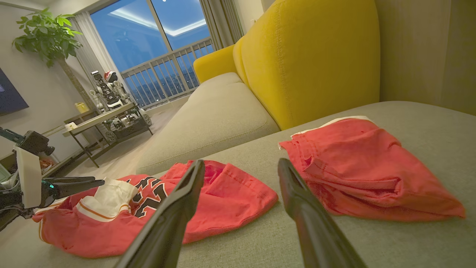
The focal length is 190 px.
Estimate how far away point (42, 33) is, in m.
2.139
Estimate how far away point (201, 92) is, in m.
1.623
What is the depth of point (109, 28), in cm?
294.4
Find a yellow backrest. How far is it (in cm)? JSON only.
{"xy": [308, 48], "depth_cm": 44.1}
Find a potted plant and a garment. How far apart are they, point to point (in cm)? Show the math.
Potted plant: at (47, 39), depth ≈ 219.3 cm
Garment: at (370, 182), depth ≈ 17.0 cm
Gap in the image plane ≈ 284.5 cm
Depth gap = 219.3 - 17.0 = 202.3 cm
Straight-line distance = sqrt(gap in the image plane^2 + depth gap^2) = sqrt(284.5^2 + 202.3^2) = 349.1 cm
